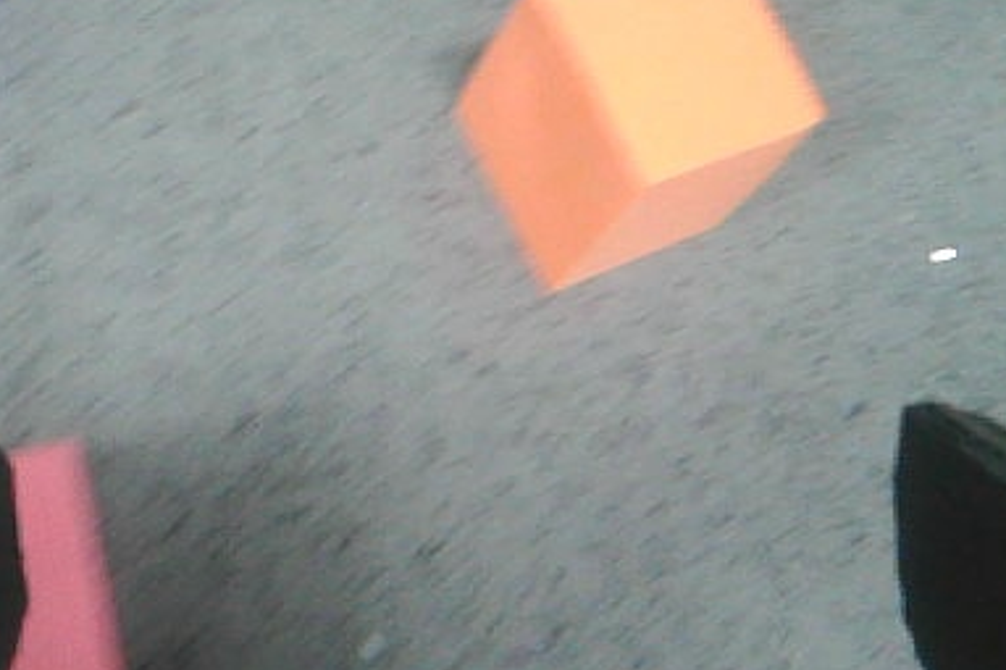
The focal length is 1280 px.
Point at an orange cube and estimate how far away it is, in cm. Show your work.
Position in the image: (642, 93)
Opposite edges: (487, 172), (778, 24)
Span in the image = sqrt((778 - 487)^2 + (172 - 24)^2) = 326 px
Real span: about 8.4 cm
Distance from the camera = focal length * real span / span in the image = 1280 * 8.4 / 326 = 33.0 cm
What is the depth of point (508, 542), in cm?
30.7
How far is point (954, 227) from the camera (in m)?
0.394
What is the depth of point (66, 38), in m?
0.334
